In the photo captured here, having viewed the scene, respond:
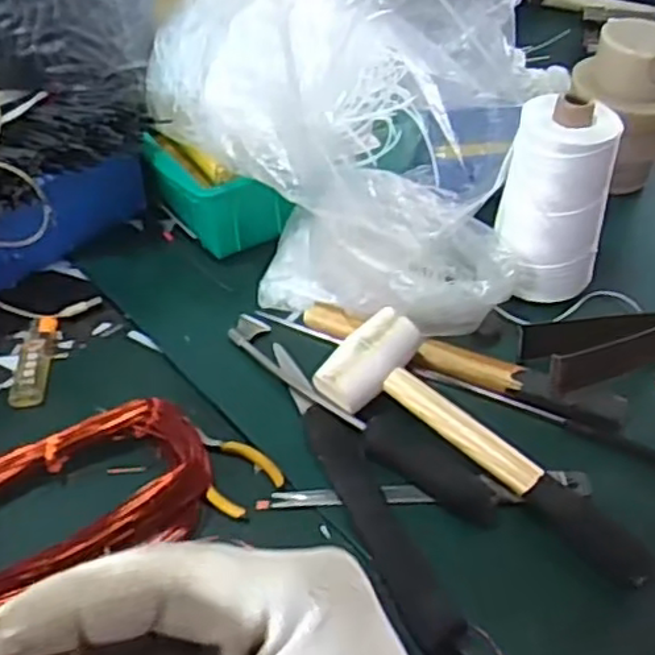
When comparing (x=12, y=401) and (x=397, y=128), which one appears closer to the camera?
(x=12, y=401)

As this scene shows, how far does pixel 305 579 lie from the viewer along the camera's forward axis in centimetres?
21.0

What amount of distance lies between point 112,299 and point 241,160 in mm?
167

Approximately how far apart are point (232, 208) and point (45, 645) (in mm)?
526

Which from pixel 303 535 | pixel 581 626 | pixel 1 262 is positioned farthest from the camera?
pixel 1 262

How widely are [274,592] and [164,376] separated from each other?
0.436 m

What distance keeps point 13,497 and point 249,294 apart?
0.757 ft

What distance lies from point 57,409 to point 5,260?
0.490 feet

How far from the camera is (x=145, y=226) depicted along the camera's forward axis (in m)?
0.756

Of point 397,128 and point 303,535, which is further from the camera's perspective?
point 397,128

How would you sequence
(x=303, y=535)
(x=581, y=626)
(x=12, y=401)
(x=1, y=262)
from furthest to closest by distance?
(x=1, y=262), (x=12, y=401), (x=303, y=535), (x=581, y=626)

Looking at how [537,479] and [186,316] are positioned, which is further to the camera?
[186,316]

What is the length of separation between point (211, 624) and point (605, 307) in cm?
54.0

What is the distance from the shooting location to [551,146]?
602 mm

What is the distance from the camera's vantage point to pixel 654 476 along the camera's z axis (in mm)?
541

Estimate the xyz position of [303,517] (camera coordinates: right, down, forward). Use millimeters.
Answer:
(-15, 125, 529)

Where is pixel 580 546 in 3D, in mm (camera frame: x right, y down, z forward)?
(161, 140, 488)

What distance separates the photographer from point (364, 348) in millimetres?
568

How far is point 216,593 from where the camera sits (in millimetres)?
200

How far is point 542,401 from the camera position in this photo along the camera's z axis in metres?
0.580

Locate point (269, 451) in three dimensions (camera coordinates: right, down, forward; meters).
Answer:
(-0.039, 0.087, 0.565)

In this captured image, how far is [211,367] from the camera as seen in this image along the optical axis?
2.046 feet

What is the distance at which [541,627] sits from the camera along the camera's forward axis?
0.461m
